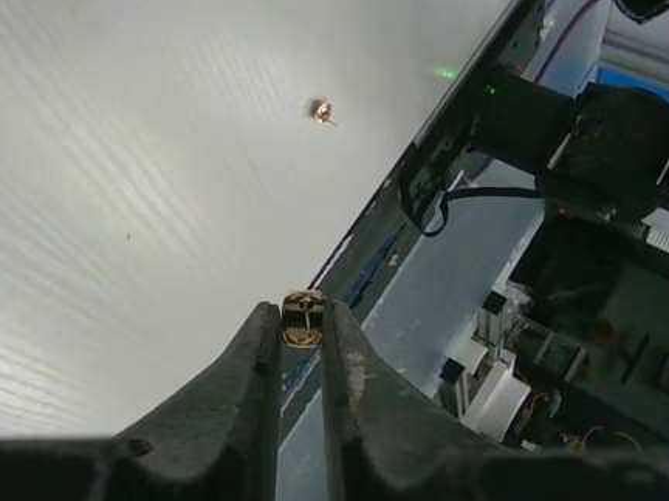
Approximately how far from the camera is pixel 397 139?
43.0cm

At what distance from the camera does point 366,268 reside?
0.489 metres

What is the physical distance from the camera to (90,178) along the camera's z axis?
22.6 cm

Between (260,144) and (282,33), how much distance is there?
51 millimetres

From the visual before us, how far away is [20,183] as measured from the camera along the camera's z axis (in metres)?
0.202

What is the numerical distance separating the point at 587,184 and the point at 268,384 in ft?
1.308

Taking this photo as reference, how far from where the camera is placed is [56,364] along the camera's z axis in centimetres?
25.6

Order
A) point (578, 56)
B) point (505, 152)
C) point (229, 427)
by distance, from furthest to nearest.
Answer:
point (578, 56)
point (505, 152)
point (229, 427)

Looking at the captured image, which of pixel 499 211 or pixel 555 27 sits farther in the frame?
pixel 499 211

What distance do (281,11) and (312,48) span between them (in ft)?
0.111

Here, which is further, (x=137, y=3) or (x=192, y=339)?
(x=192, y=339)

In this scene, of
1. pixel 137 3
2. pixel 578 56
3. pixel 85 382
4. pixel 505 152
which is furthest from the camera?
pixel 578 56

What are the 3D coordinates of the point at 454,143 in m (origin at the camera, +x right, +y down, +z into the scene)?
(0.088, -0.080, 0.494)

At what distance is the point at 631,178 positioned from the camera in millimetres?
433

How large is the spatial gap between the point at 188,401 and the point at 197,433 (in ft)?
0.044

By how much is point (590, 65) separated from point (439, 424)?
746 millimetres

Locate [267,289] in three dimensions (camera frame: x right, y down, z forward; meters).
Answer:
(-0.038, 0.022, 0.378)

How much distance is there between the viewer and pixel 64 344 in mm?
255

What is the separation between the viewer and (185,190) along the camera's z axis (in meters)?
0.272

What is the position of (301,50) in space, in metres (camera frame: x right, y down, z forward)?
(-0.015, -0.089, 0.294)

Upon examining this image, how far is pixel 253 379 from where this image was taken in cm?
9.4

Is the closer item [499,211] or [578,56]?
[578,56]

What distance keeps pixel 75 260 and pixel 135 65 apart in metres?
0.073
